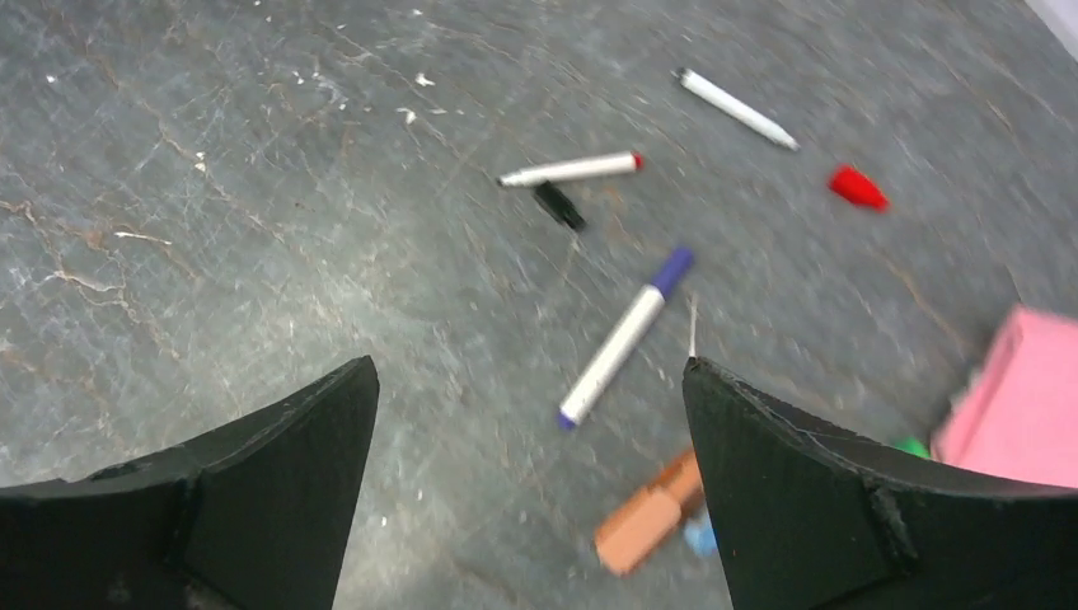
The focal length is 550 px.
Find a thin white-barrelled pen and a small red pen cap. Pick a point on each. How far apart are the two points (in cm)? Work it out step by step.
Thin white-barrelled pen: at (690, 79), depth ≈ 33.0 cm
Small red pen cap: at (851, 184), depth ≈ 32.1 cm
Offset across the image ≈ 11.3 cm
Depth offset = 33.0 − 32.1 = 0.9 cm
Straight-line distance = √(offset across the image² + depth offset²) = √(11.3² + 0.9²) = 11.3 cm
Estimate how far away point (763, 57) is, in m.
0.341
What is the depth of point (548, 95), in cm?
33.6
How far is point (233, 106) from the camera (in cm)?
33.3
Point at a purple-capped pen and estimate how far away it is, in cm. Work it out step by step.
Pixel: (645, 308)
Edge pixels: (561, 426), (687, 249)
Size in pixels = √((687 − 561)² + (426 − 249)²) = 217 px
Physical size ≈ 12.4 cm
Depth = focal length × physical size / size in pixels = 550 × 12.4 / 217 = 31.4 cm
